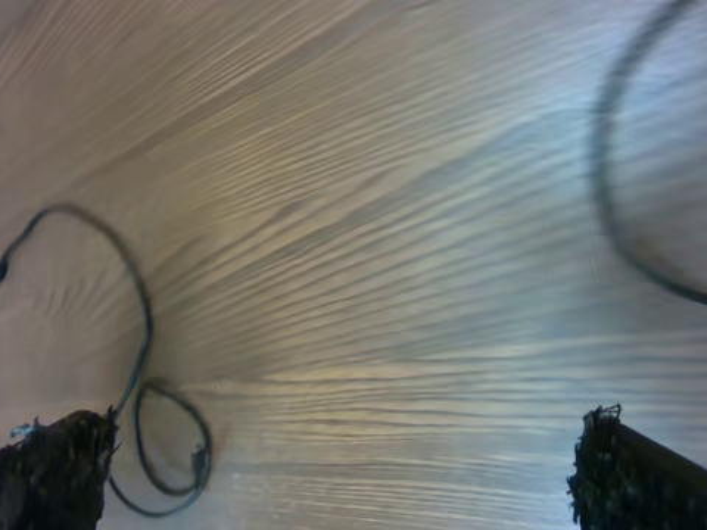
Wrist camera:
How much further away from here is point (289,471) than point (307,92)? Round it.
6 centimetres
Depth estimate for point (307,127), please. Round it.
32 centimetres
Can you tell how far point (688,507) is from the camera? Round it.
7 centimetres
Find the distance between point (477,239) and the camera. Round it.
28 centimetres
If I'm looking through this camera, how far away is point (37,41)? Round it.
44 centimetres
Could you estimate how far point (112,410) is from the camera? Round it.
48 centimetres
